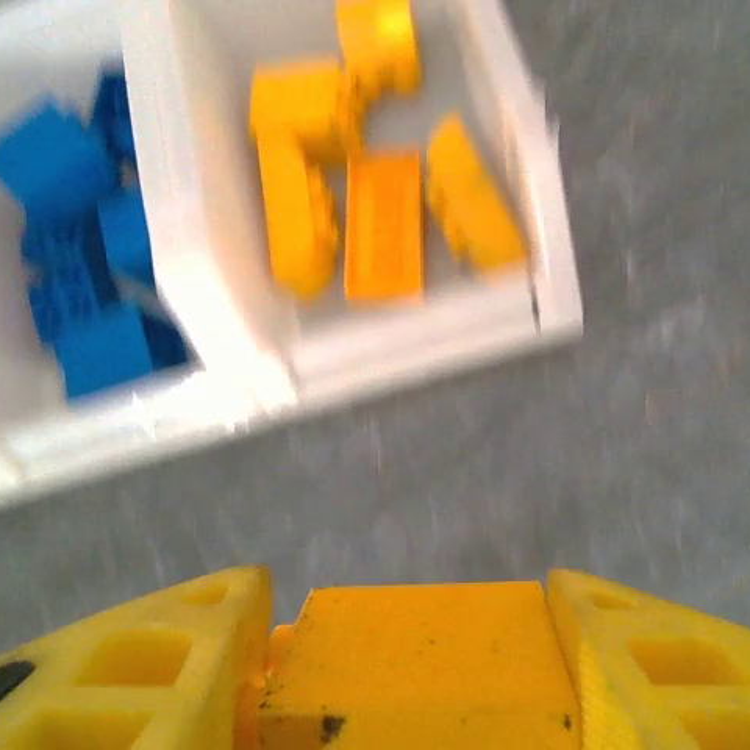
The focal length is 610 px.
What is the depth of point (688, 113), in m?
0.25
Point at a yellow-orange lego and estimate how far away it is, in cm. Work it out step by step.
Pixel: (419, 663)
Edge pixels: (269, 665), (567, 665)
Span in pixels = 567 − 269 = 298 px
Physical span ≈ 3.8 cm
Depth = focal length × physical span / span in pixels = 610 × 3.8 / 298 = 7.8 cm
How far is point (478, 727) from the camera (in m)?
0.07
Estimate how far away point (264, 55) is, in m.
0.28
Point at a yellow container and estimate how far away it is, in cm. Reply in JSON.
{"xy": [424, 336], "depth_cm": 21.5}
